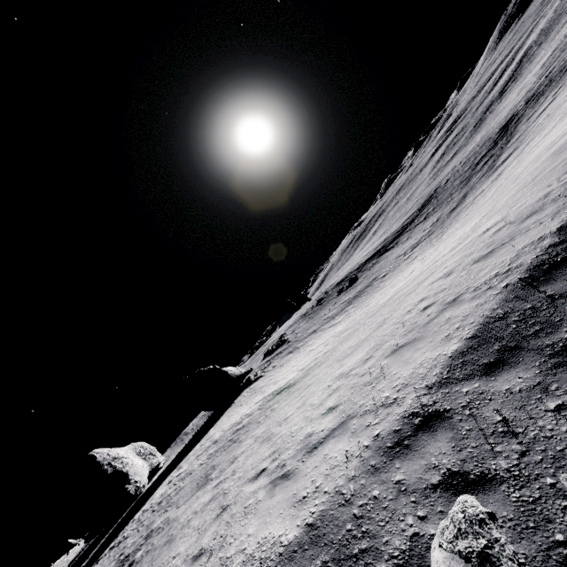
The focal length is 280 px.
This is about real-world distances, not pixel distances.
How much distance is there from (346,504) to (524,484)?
224cm

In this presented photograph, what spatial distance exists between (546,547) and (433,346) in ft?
12.3

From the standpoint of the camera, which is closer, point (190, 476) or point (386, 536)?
point (386, 536)

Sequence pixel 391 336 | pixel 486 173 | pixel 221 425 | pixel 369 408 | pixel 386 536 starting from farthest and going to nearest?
pixel 486 173 > pixel 221 425 > pixel 391 336 > pixel 369 408 > pixel 386 536

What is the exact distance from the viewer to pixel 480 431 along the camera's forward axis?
149 inches

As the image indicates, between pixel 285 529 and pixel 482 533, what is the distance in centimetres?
313

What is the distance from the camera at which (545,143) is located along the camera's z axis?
18.4 meters

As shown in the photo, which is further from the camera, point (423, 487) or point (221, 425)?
point (221, 425)

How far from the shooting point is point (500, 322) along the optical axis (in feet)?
17.2

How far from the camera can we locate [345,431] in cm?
578

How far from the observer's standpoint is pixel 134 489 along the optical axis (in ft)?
85.5

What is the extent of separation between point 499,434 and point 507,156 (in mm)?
34349

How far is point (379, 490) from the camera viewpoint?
3961 millimetres

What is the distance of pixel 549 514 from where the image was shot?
2.71 metres

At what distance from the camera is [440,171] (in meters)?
56.2

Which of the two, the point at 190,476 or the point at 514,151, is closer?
the point at 190,476

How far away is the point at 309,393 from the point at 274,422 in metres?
2.11

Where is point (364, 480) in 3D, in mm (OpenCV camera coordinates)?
(1211, 2944, 4234)

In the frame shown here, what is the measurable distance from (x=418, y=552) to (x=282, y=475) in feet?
12.3

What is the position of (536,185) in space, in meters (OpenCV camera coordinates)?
(9.65, -3.74, 10.82)

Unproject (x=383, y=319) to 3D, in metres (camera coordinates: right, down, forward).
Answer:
(4.20, 1.51, 11.95)

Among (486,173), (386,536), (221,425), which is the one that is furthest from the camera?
(486,173)

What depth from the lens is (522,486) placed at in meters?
3.01
